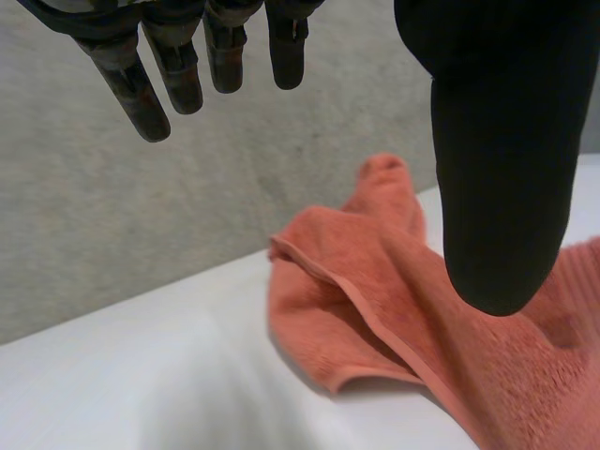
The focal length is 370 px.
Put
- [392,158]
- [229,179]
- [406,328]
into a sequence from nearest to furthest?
[406,328]
[392,158]
[229,179]

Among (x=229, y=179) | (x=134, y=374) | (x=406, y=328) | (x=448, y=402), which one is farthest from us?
(x=229, y=179)

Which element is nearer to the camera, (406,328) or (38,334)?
(406,328)

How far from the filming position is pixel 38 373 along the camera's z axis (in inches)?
15.81

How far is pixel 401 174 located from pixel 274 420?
1.124 ft

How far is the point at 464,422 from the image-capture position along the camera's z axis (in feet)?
0.65

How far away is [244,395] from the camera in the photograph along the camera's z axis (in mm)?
272

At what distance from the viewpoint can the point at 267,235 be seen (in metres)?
0.66

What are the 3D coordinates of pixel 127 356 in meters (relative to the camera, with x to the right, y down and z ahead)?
(-0.183, 0.136, 0.385)

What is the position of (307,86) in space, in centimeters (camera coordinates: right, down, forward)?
(1.3, -25.0, 65.0)

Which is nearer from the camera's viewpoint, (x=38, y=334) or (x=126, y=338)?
(x=126, y=338)

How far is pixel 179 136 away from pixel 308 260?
0.36 m

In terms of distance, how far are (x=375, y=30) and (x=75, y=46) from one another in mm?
503

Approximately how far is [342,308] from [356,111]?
49.0 centimetres

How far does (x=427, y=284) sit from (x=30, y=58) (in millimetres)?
569

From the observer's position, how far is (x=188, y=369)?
0.33m

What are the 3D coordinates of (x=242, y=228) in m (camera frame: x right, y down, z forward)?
(-0.101, 0.000, 0.636)

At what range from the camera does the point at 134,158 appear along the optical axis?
1.816 ft

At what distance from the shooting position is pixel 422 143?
2.519 feet

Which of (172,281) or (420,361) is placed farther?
(172,281)

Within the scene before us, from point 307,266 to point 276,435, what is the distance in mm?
145

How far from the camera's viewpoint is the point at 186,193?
0.59 metres

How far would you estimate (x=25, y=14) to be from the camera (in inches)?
18.83
